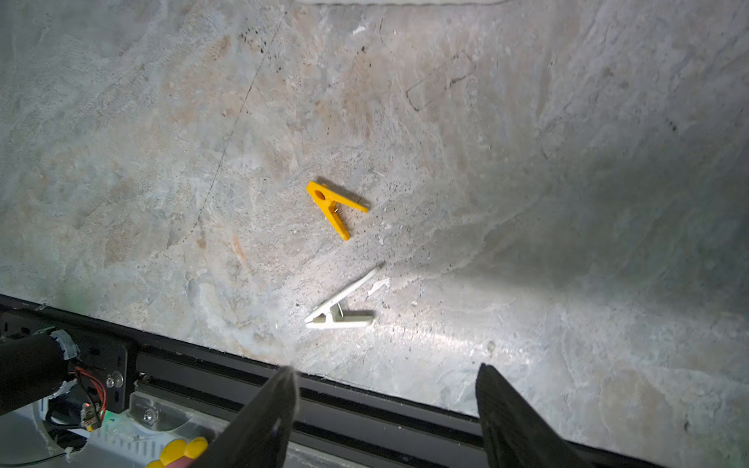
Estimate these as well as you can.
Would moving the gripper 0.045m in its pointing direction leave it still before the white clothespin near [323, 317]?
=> Yes.
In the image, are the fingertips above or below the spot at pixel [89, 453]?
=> Above.
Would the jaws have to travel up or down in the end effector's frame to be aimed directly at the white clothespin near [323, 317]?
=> Down.
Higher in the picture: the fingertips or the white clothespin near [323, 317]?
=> The white clothespin near [323, 317].
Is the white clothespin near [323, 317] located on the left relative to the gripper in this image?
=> Yes.
